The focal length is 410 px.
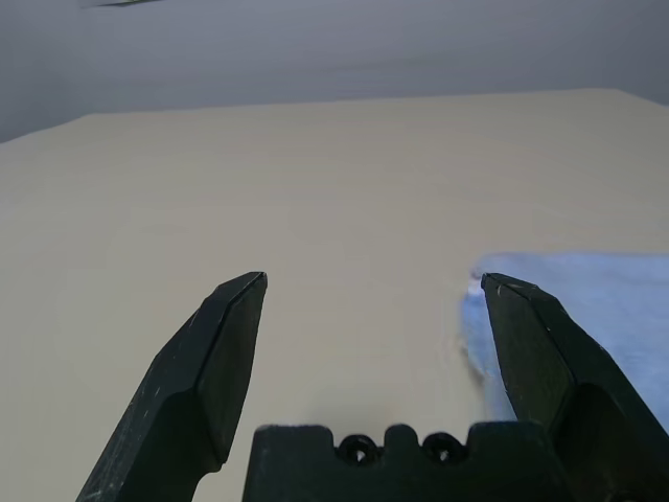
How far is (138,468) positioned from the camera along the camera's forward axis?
0.208 feet

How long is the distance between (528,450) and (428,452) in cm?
1.5

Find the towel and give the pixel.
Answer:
(601,309)

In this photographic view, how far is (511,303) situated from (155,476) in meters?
0.088

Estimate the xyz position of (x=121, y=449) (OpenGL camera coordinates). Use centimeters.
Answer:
(-3.3, -3.1, -6.4)

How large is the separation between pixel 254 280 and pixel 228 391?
3.2cm

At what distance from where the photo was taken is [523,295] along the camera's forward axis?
3.95 inches

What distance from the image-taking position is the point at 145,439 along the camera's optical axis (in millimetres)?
66

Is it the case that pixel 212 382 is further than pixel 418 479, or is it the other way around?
pixel 212 382

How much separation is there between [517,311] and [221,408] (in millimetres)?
73

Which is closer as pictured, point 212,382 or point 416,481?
point 416,481

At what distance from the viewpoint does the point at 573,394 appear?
7.5 centimetres

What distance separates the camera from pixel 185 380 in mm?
76

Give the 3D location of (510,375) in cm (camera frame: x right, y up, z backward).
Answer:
(4.5, -3.1, -10.2)

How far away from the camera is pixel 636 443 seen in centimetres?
6.4

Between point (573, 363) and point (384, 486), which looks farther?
point (573, 363)

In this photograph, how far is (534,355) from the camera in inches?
3.57

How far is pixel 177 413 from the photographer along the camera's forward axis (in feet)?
0.244
